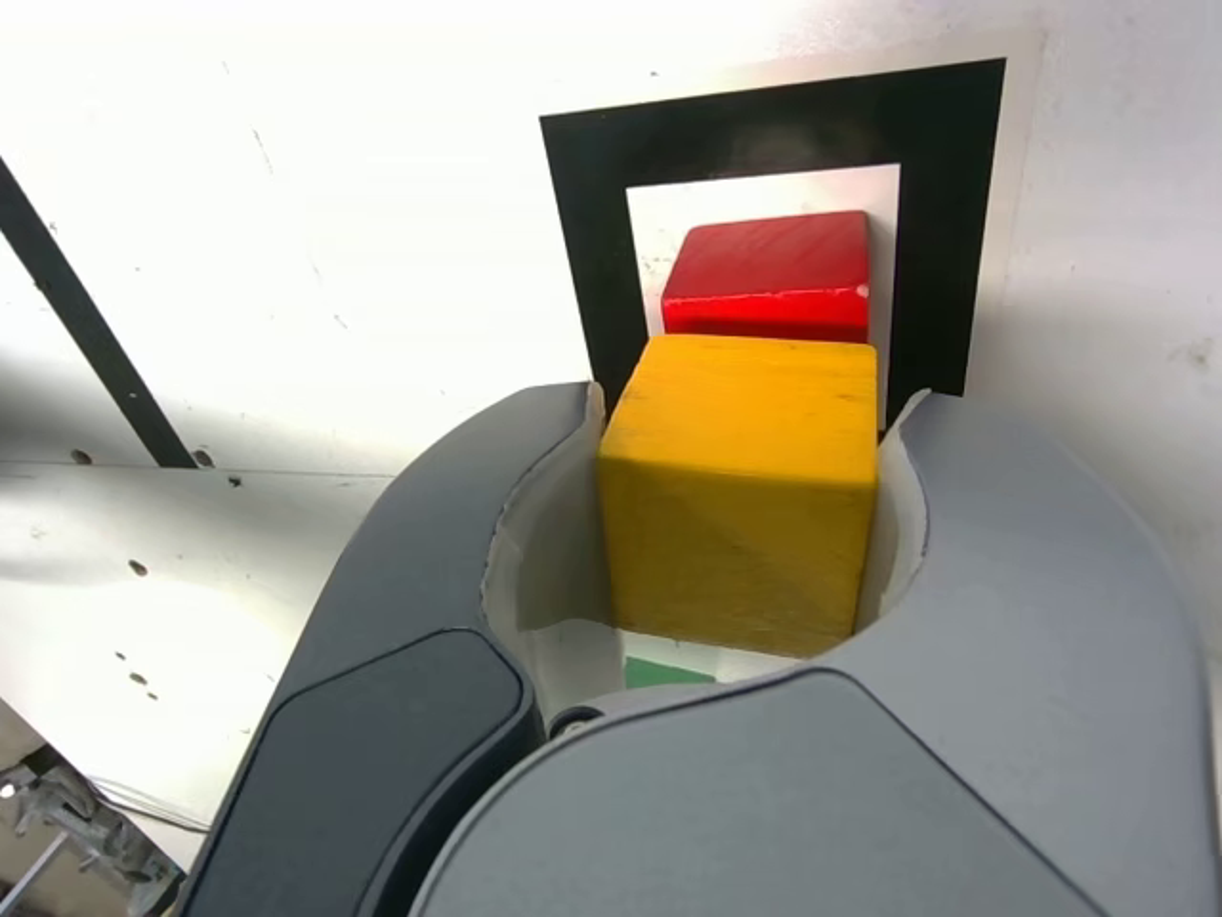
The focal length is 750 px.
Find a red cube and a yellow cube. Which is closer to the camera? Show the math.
Red cube: at (787, 276), depth: about 14.7 cm
Yellow cube: at (728, 476), depth: about 10.6 cm
Depths: 10.6 < 14.7
Answer: yellow cube
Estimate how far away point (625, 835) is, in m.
0.053
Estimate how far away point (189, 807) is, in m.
0.534
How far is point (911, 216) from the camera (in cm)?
16.5
